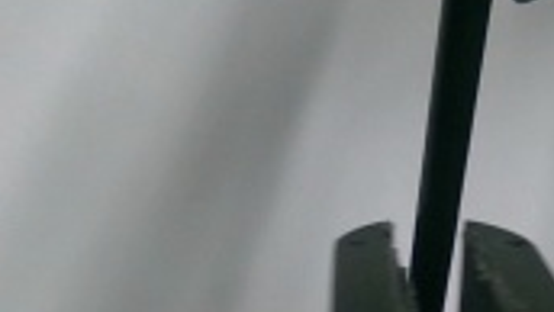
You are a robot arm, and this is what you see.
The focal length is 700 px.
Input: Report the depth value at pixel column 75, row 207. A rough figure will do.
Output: 9 in
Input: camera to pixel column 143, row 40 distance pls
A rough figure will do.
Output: 10 in
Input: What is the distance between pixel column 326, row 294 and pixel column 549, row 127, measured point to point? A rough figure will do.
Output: 4 in
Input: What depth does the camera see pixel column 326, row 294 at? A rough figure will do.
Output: 8 in
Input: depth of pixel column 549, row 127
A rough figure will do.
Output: 9 in
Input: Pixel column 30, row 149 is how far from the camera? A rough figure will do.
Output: 9 in
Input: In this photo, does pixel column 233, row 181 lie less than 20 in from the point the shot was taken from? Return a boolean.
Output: true
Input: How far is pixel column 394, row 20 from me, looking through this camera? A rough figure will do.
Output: 10 in
